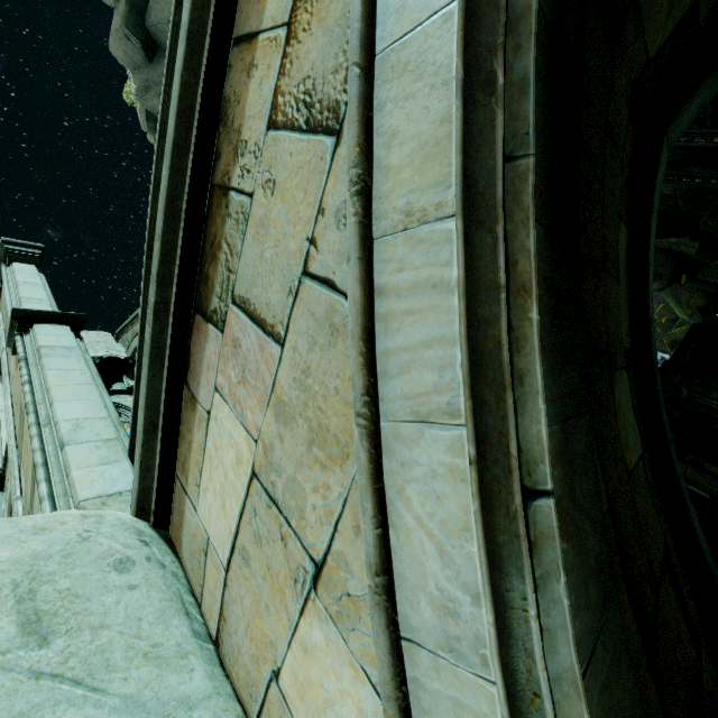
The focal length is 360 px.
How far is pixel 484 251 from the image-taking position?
3.28 feet

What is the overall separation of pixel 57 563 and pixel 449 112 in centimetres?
286

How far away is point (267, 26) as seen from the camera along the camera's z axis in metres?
1.87

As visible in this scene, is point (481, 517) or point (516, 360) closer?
point (481, 517)

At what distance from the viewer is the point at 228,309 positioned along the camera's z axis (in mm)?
2125

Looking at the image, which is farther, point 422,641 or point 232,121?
point 232,121

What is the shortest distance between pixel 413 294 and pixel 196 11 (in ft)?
7.78

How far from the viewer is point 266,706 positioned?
180 cm

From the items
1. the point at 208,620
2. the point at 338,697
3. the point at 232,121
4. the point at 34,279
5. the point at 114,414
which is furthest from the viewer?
the point at 34,279

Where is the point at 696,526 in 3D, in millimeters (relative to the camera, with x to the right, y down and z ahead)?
(2975, 1480, 3168)

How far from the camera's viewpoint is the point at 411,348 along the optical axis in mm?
1076

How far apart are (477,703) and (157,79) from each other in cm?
1953

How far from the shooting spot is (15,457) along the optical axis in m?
5.73

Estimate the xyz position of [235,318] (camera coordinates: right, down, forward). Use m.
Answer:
(-0.71, -0.24, 2.07)

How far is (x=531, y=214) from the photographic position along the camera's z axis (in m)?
0.97

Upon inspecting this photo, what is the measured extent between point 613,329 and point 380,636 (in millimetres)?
2548

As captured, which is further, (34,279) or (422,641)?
(34,279)

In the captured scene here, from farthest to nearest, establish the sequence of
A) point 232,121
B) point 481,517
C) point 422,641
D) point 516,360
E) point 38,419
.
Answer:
point 38,419, point 232,121, point 422,641, point 516,360, point 481,517

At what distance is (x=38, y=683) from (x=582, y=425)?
2.47 metres

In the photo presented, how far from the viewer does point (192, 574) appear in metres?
2.43

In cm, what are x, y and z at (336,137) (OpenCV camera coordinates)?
(-10, -92, 150)

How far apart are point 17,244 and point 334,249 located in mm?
12632

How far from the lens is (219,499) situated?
2.17 meters
